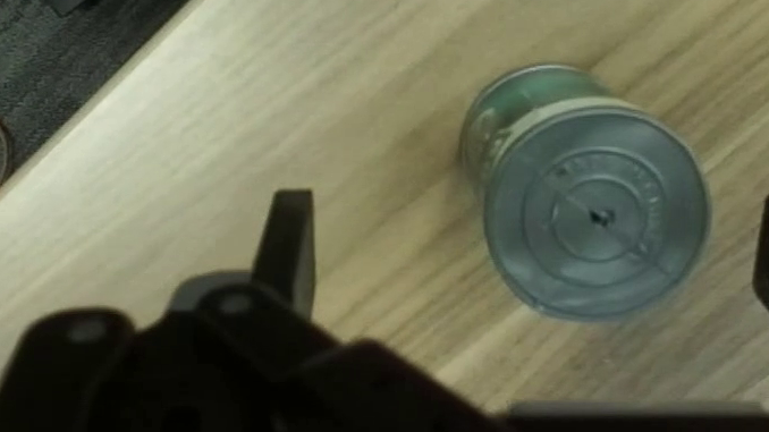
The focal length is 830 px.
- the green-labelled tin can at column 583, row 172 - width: 0.04 metres.
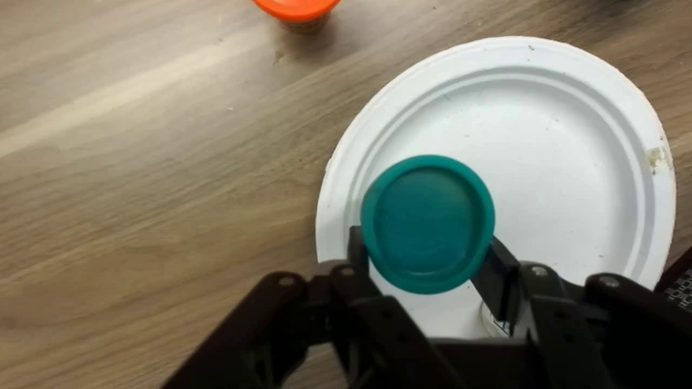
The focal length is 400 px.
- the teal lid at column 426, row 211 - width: 0.05 metres.
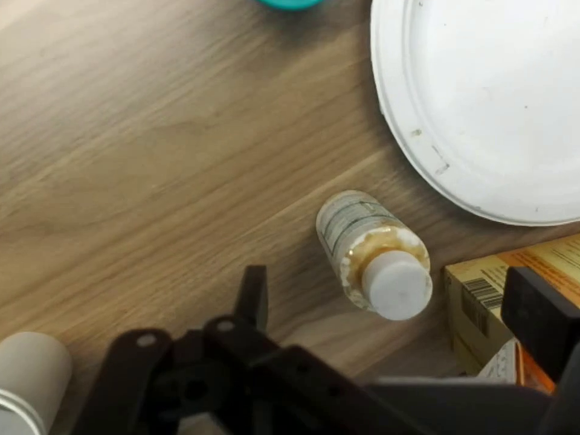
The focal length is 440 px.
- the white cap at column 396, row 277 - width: 0.03 metres.
